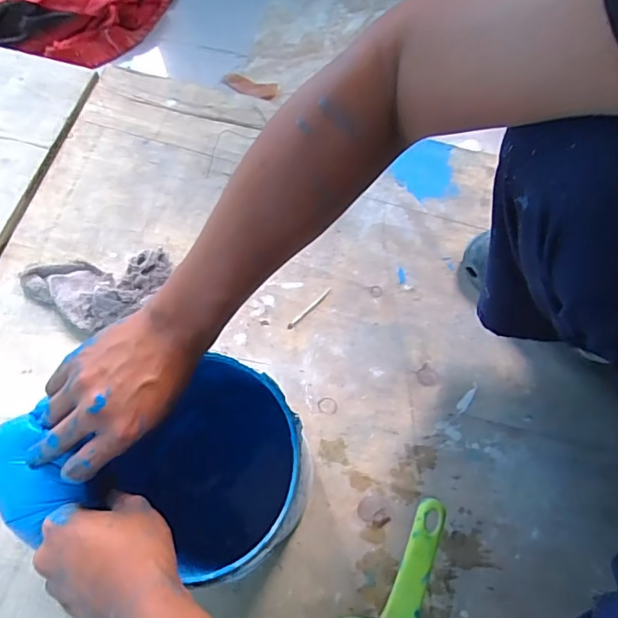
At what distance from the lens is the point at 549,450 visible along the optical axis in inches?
23.70

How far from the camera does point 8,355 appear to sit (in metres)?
0.63

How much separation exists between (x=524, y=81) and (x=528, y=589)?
0.52m

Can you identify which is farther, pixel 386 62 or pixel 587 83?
pixel 386 62

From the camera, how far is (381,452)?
60.3 centimetres

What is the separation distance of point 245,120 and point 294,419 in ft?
1.62

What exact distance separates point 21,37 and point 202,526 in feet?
2.72

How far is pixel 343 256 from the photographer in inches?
27.05

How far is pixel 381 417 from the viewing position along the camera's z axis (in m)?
0.61

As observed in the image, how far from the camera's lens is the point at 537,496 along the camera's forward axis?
586 millimetres

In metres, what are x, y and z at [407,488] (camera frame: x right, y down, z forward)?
(0.113, 0.205, 0.588)

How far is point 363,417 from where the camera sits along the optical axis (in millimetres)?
614

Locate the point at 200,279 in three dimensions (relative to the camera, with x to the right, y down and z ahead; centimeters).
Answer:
(-8.1, -2.2, 38.3)

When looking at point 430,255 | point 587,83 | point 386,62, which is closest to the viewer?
point 587,83

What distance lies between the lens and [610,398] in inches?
24.59

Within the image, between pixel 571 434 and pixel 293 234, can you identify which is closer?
pixel 293 234

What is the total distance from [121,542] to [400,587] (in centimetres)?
24.4

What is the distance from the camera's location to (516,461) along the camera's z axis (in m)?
0.60

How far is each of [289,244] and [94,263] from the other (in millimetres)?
388

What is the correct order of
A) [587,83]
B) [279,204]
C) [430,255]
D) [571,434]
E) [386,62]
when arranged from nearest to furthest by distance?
[587,83] < [386,62] < [279,204] < [571,434] < [430,255]

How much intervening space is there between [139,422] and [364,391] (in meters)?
0.32

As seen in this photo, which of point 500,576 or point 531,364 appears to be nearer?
point 500,576

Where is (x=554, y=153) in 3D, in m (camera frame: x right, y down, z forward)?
(0.125, -0.079, 0.262)
